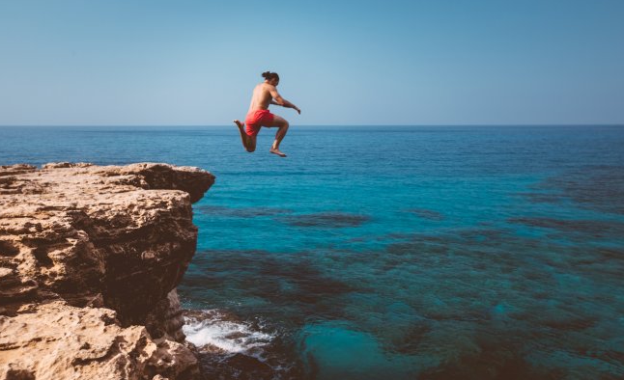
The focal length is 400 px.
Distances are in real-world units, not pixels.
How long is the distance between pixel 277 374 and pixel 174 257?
5.94m

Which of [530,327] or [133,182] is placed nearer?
[133,182]

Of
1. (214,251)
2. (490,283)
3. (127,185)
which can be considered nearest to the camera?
(127,185)

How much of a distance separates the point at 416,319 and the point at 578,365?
18.2ft

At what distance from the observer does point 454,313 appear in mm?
17029

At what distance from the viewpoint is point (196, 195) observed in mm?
13723

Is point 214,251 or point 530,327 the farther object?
point 214,251

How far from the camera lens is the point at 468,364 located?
44.1 ft

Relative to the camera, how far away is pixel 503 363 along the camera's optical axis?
533 inches

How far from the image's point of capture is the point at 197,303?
1788cm

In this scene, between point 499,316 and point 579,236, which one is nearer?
point 499,316

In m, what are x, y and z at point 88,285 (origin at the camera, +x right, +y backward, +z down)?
(-3.55, -6.40, 1.53)

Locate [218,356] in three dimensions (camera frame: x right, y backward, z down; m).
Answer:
(-3.17, -13.73, 5.67)

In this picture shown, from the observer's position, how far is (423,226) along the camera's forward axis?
3126 centimetres

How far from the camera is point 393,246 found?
2610cm

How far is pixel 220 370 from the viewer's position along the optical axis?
12962 millimetres

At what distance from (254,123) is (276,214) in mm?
25510

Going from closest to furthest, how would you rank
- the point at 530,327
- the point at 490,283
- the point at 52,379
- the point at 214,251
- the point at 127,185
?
the point at 52,379 < the point at 127,185 < the point at 530,327 < the point at 490,283 < the point at 214,251

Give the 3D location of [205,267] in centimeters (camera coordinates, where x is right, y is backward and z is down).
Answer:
(-600, -2267, 437)

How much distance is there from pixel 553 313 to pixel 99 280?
17462mm

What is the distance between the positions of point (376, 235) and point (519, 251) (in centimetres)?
904

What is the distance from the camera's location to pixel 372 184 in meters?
51.8

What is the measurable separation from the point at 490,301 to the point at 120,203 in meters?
16.3
